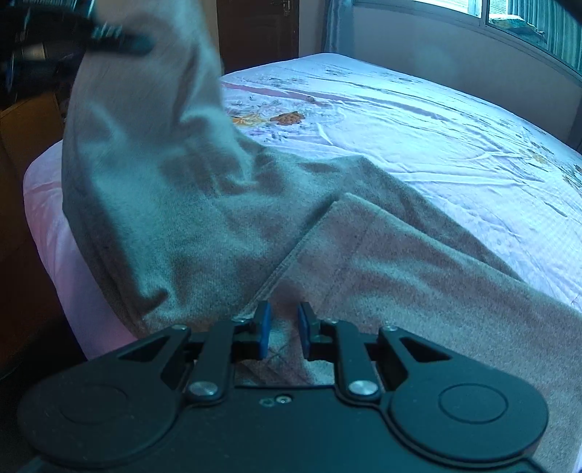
| farther item, the spot at pixel (278, 228) vs the spot at pixel (398, 161) | The spot at pixel (398, 161). |
| the spot at pixel (478, 286) distance from lens | 162mm. |
| nearer item, the spot at pixel (319, 84) vs the spot at pixel (373, 124) | The spot at pixel (373, 124). |
| the spot at pixel (477, 320) distance from viewpoint | 148mm. |
| viewer distance to the spot at pixel (465, 75) | 1077mm. |
